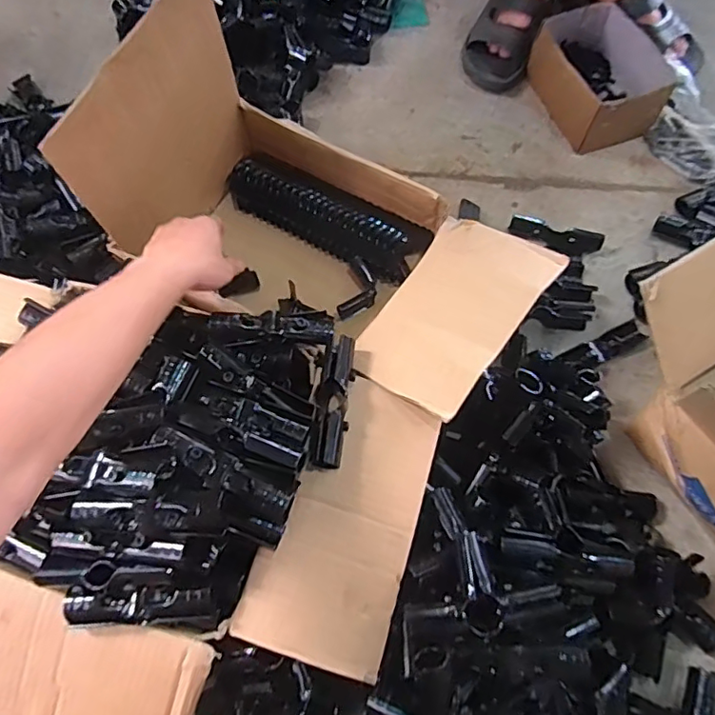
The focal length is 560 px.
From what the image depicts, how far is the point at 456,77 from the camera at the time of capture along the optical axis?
0.914 metres

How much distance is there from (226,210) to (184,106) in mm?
199

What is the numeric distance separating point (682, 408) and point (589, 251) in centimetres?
28.1

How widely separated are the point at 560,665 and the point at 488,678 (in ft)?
0.199

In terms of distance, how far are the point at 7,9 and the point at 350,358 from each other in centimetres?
96.7

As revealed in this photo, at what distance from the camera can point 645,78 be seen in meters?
0.832

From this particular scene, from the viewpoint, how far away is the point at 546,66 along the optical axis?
860 mm

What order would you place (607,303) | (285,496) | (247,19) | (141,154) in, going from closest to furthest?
(285,496), (141,154), (607,303), (247,19)

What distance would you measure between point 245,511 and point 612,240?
639 mm

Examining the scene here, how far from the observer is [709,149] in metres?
0.806

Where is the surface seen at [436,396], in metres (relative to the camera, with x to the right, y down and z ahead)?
(0.078, 0.037, 0.558)

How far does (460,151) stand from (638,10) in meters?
0.369

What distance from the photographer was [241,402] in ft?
1.772

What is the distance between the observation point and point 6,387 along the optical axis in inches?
12.32

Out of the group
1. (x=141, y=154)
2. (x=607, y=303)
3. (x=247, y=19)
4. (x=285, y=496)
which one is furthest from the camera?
(x=247, y=19)

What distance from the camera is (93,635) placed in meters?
0.503

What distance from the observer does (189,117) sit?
2.105 ft

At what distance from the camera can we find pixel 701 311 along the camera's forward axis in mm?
574

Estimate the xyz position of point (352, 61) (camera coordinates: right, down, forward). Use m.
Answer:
(-0.009, -0.505, 0.925)

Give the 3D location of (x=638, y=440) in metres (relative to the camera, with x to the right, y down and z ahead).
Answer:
(0.330, 0.096, 0.674)

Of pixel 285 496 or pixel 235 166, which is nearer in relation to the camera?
pixel 285 496

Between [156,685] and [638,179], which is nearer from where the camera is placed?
[156,685]

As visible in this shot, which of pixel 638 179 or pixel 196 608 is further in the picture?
pixel 638 179
